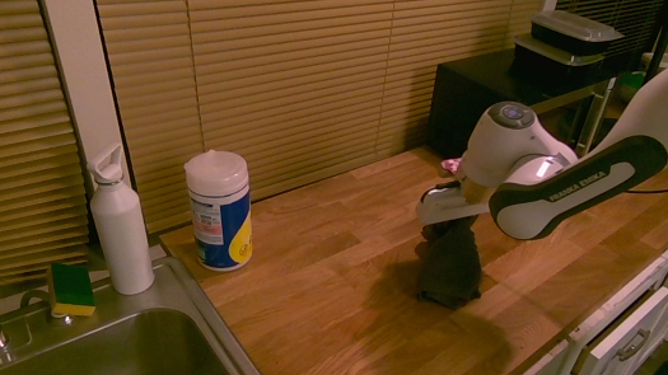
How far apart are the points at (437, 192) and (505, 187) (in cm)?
15.8
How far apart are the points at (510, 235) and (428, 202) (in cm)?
17.6
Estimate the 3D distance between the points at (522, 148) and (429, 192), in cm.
17.6
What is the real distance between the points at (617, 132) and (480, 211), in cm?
35.6
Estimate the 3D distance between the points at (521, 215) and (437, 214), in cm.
21.1
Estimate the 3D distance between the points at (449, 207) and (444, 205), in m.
0.022
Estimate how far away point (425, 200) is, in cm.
88.4
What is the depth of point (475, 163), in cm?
81.4
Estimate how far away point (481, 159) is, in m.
0.797
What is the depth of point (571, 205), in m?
0.675
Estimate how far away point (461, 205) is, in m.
0.912
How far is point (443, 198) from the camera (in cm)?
87.5
